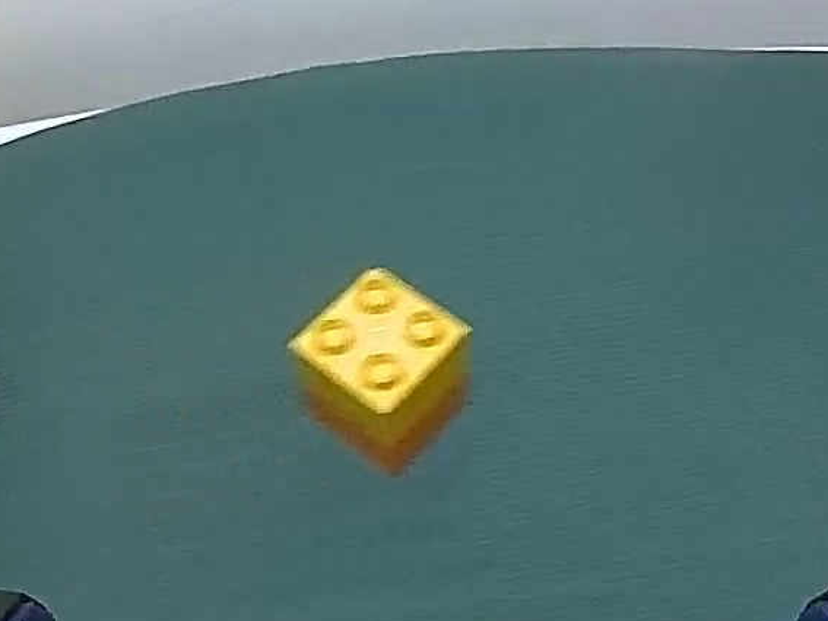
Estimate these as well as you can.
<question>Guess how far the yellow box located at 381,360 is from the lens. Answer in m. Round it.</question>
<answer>0.22</answer>
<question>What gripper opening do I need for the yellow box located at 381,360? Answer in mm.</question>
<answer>40</answer>
